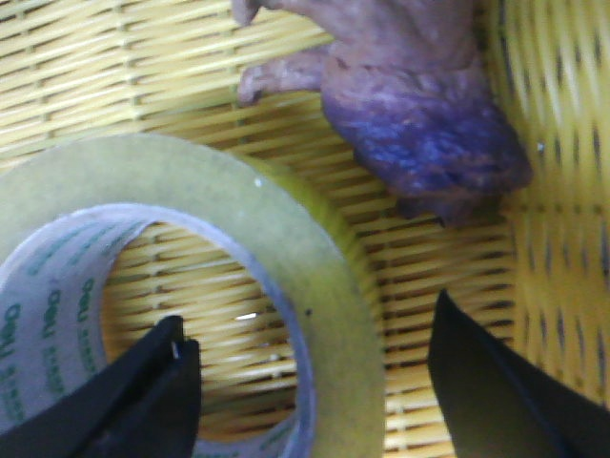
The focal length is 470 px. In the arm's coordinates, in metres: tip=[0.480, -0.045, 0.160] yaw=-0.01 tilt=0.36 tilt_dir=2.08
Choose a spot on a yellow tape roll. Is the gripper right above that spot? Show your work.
Yellow tape roll: at (83, 199)
Where the gripper would land: (314, 346)
Error right in the picture: about -0.046 m
Error up in the picture: about 0.038 m
Picture right, in the arm's axes = (cos(yaw), sin(yaw)) = (cos(-0.01), sin(-0.01)) = (1.000, -0.010)
Picture up, in the arm's axes = (-sin(yaw), cos(yaw)) = (0.010, 1.000)
Move = error right * picture right + error up * picture up = -0.046 * (1.000, -0.010) + 0.038 * (0.010, 1.000) = (-0.046, 0.038) m
New position = tip + move = (0.480, -0.045) + (-0.046, 0.038) = (0.434, -0.007) m
Length of the move = sqrt((-0.046)^2 + 0.038^2) = 0.060 m
Lined up (within 0.02 m)? 0.060 >= 0.02, so no
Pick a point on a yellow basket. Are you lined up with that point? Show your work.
Yellow basket: at (91, 69)
Where the gripper would land: (314, 346)
Error right in the picture: about -0.074 m
Error up in the picture: about 0.079 m
Picture right, in the arm's axes = (cos(yaw), sin(yaw)) = (cos(-0.01), sin(-0.01)) = (1.000, -0.010)
Picture up, in the arm's axes = (-sin(yaw), cos(yaw)) = (0.010, 1.000)
Move = error right * picture right + error up * picture up = -0.074 * (1.000, -0.010) + 0.079 * (0.010, 1.000) = (-0.073, 0.080) m
New position = tip + move = (0.480, -0.045) + (-0.073, 0.080) = (0.407, 0.035) m
Length of the move = sqrt((-0.073)^2 + 0.080^2) = 0.108 m
Lined up (within 0.02 m)? 0.108 >= 0.02, so no
